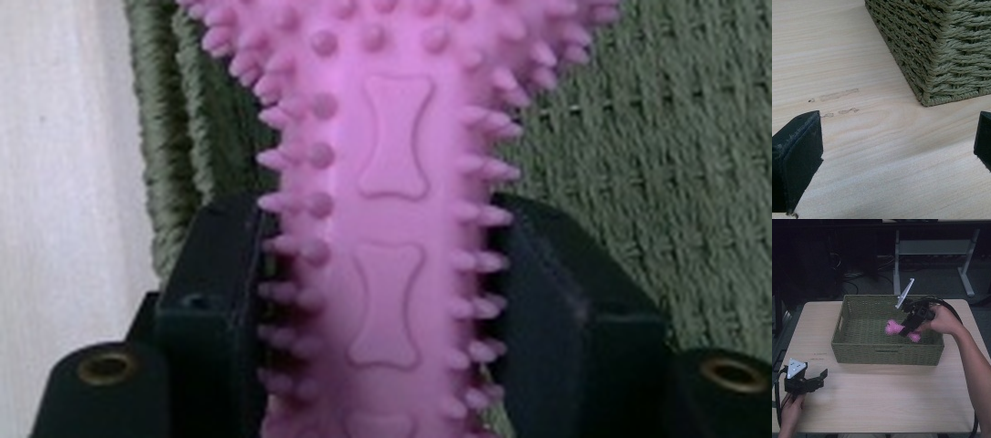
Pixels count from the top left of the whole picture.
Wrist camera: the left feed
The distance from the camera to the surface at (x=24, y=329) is 25 cm.
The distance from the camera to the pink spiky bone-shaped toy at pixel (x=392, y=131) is 9 cm.
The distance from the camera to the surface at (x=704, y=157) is 26 cm.
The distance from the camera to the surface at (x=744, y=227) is 26 cm.
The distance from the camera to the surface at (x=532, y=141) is 26 cm.
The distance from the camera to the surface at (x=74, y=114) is 25 cm.
